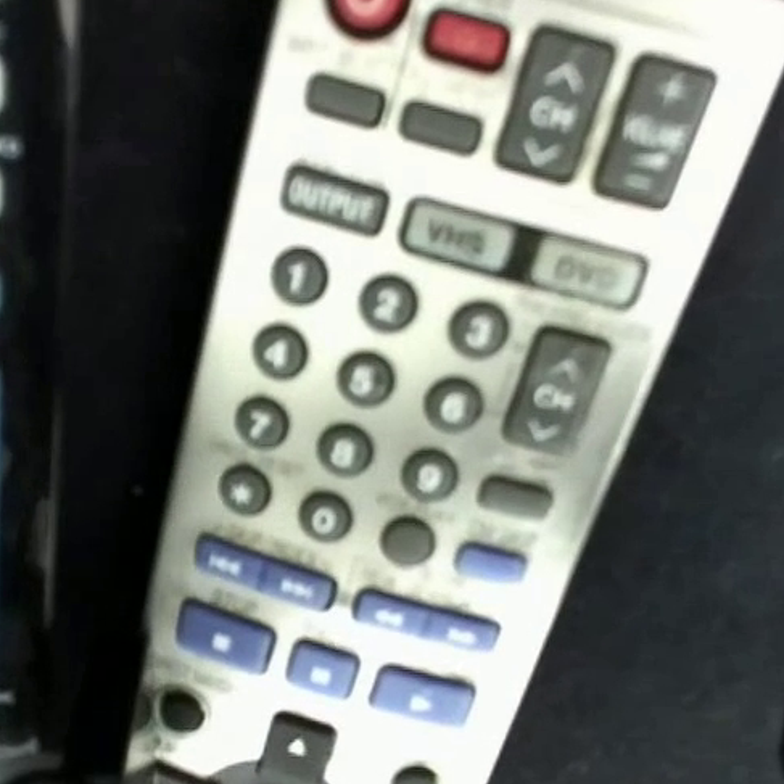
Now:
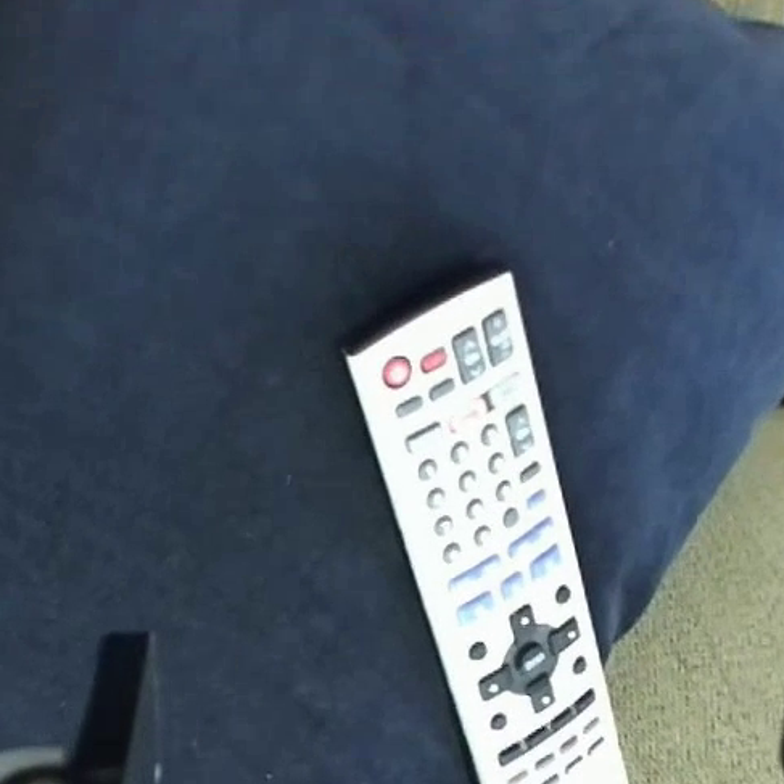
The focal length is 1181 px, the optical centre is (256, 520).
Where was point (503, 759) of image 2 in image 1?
out of view
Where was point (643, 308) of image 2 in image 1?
out of view
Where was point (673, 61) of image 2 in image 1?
out of view
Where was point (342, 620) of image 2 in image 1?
out of view
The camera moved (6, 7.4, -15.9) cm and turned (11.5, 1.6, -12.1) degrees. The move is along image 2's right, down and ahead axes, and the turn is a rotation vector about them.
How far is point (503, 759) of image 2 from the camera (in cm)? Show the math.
In image 1: out of view, so can't triangulate
Estimated depth ≈ 36.1 cm
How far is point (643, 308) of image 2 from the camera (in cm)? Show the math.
In image 1: out of view, so can't triangulate
Estimated depth ≈ 33.5 cm
